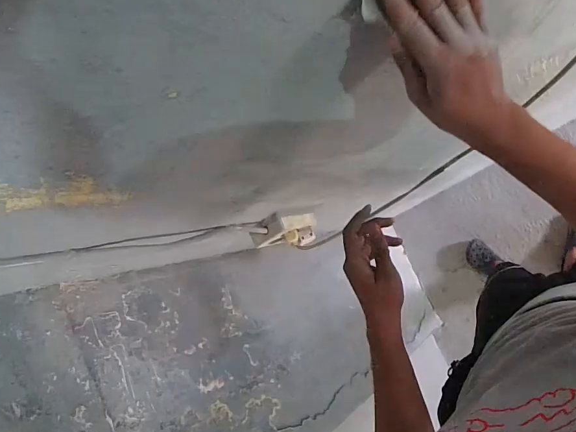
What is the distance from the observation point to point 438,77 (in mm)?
272

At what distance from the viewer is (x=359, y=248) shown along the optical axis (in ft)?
1.60

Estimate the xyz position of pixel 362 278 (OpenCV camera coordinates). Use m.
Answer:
(0.090, 0.077, 0.485)

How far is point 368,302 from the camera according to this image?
488 mm

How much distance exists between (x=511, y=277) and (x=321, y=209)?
16.92 inches

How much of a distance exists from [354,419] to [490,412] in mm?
677

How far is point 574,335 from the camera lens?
318 mm

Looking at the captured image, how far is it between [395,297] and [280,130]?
0.796 feet

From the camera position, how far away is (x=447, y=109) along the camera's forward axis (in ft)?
0.96

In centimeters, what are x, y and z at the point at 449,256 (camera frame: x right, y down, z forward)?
(60.3, 16.4, 142.1)

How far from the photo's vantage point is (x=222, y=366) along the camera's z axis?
0.77 metres

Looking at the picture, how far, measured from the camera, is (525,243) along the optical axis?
126.0cm

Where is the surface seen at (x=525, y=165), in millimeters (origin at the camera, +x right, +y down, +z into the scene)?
(199, -41, 291)

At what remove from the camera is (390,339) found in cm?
47.5

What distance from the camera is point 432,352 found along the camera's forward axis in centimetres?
131.9
